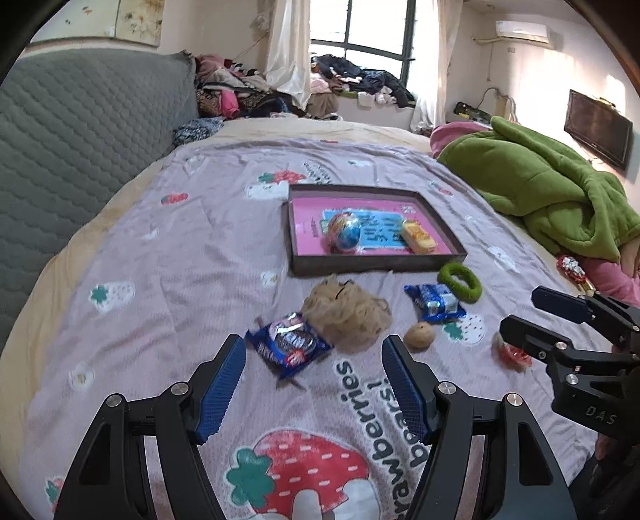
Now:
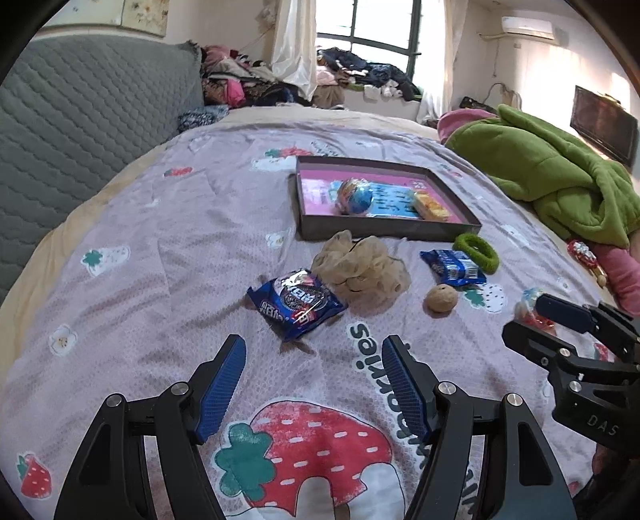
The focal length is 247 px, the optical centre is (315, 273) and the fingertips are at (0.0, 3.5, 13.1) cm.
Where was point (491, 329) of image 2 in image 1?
[466, 361]
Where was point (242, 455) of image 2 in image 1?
[248, 473]
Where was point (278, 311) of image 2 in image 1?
[273, 354]
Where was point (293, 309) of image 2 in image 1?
[286, 353]
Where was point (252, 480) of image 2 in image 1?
[257, 493]
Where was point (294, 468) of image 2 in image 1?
[290, 483]
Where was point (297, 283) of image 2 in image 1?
[289, 329]
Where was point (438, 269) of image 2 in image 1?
[420, 304]
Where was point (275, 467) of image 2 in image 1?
[274, 482]
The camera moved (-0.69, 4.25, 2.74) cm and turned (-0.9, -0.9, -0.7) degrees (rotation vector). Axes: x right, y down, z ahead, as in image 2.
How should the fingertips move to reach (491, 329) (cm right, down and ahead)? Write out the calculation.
In image 1: (466, 361)
Lens distortion: too large to triangulate
Estimated depth ~ 21.0 cm
Right of the camera ~ 18.8 cm
Down from the camera ~ 6.0 cm
Offset = (right, down, depth) - fingertips = (18.8, 6.0, 21.0) - (0.0, 3.5, 13.1) = (18.8, 2.5, 7.9) cm
Between the fingers? no
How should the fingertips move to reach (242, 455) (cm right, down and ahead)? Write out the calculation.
In image 1: (248, 473)
Lens distortion: too large to triangulate
Estimated depth ~ 12.4 cm
Right of the camera ~ -4.8 cm
Down from the camera ~ 11.9 cm
Offset = (right, down, depth) - fingertips = (-4.8, 11.9, 12.4) - (0.0, 3.5, 13.1) = (-4.8, 8.4, -0.7) cm
Between the fingers? no
